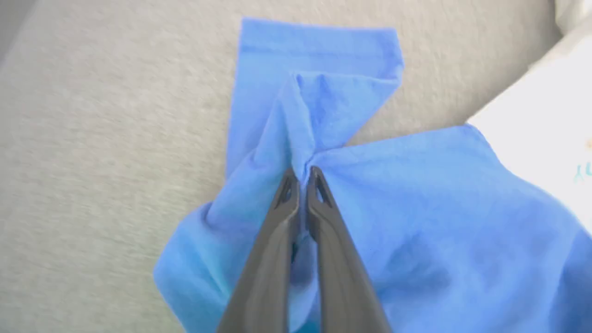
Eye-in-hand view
I'd like the distance from the camera to point (106, 274). Answer in centimeters. Format: JSON
Answer:
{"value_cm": 14.1}
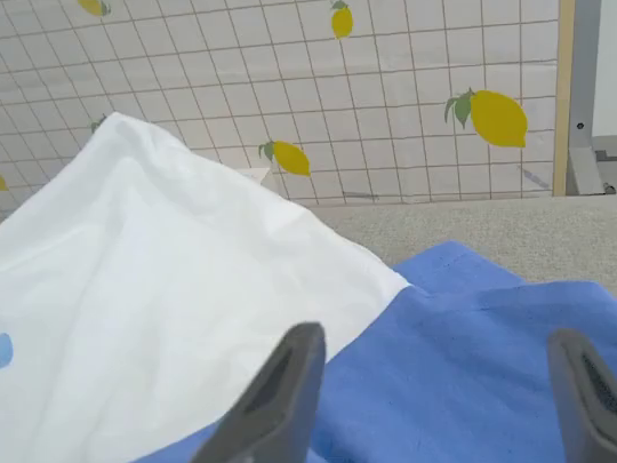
I'd like the distance from the camera to point (518, 33). Answer in centimeters. Format: JSON
Answer:
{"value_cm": 73.0}
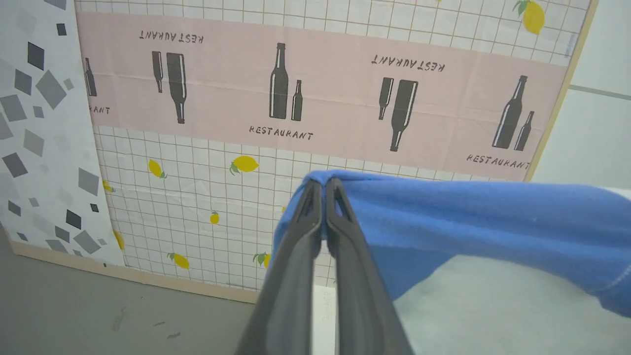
I'd like the distance from the camera to point (240, 47). Answer in centimeters. Format: JSON
Answer:
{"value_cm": 60.4}
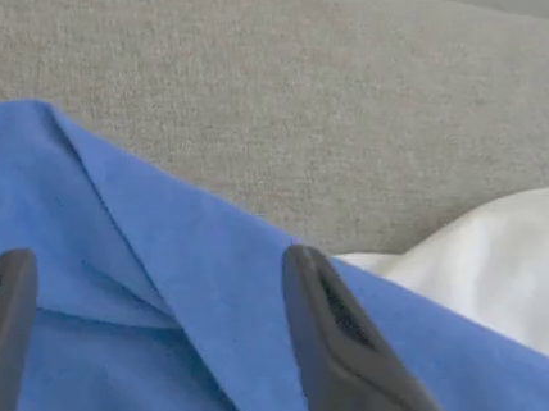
I'd like the distance from the camera to point (411, 315). Answer in centimeters. Format: JSON
Answer:
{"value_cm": 19.6}
